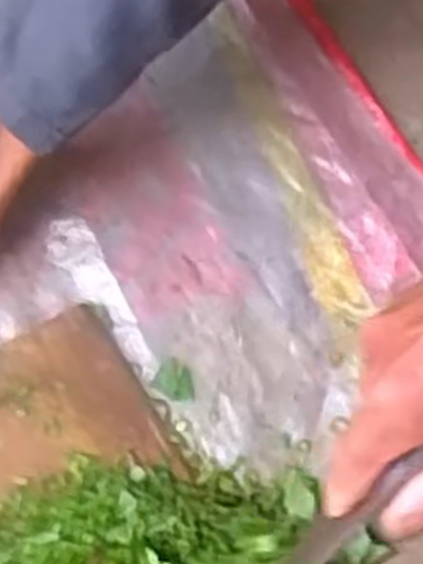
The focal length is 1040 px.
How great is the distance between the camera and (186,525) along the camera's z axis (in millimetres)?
556

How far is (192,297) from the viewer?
639mm

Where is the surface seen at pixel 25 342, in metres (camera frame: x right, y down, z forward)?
(-0.108, 0.035, 0.608)

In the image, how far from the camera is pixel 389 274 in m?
0.659

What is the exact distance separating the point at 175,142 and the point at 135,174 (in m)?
0.034

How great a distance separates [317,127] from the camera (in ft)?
2.222

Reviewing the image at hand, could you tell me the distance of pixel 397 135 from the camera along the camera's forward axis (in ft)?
2.242

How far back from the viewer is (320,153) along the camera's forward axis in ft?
2.207

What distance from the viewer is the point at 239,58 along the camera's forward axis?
68.2cm

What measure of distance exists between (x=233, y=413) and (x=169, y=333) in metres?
0.058

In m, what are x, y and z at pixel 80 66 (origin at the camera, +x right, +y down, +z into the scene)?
(-0.064, -0.105, 0.502)

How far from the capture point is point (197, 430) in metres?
0.619

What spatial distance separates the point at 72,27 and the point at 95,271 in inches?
7.57

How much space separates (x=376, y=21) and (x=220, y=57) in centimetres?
11.4

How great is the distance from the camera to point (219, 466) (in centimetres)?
61.3

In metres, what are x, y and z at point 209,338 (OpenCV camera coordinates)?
(-0.002, 0.032, 0.635)

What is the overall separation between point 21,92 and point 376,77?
0.274 m

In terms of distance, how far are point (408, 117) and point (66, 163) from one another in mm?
226
